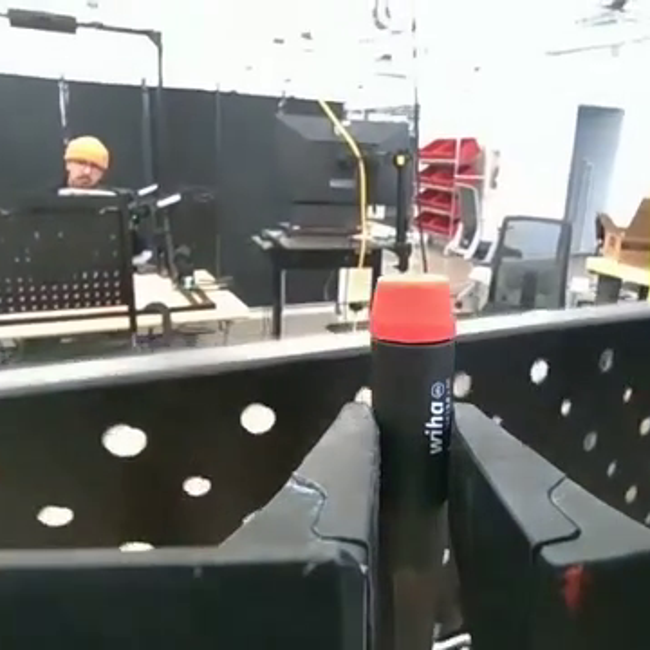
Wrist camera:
[request] If I drew a straight line from the red cap at pixel column 412, row 318 to the black perforated peg board at pixel column 123, row 454, how long would it be?
a) 0.282 m
b) 0.027 m
c) 0.129 m
d) 0.059 m
[reply] d) 0.059 m
